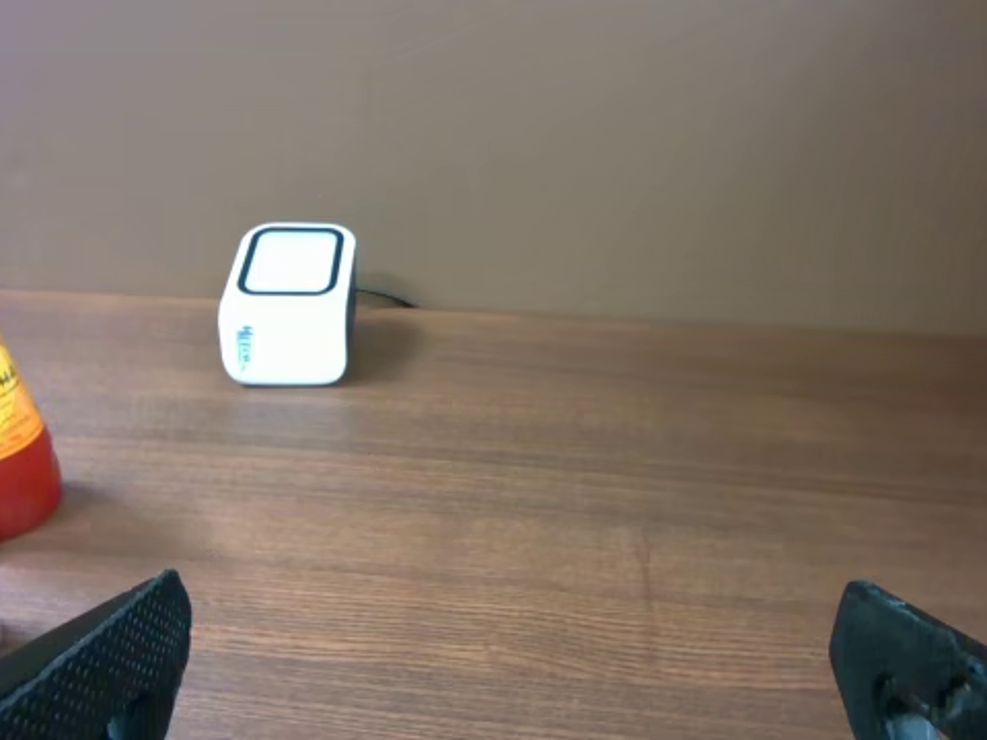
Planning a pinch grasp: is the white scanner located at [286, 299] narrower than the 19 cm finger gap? Yes
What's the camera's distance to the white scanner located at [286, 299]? 18.9 in
